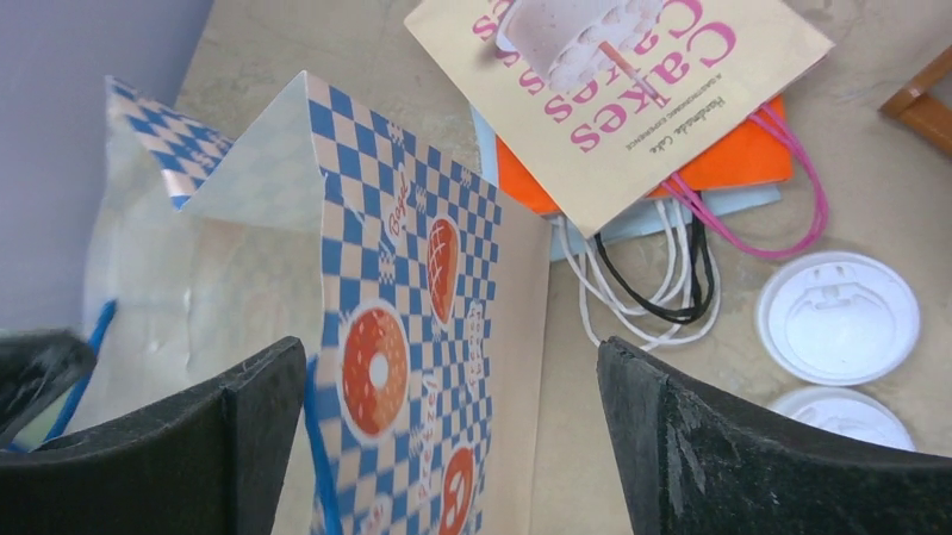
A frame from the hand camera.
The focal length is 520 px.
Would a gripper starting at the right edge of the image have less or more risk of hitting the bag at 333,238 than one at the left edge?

Less

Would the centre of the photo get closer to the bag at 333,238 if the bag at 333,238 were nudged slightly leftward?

No

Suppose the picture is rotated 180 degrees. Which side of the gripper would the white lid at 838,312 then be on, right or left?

Left

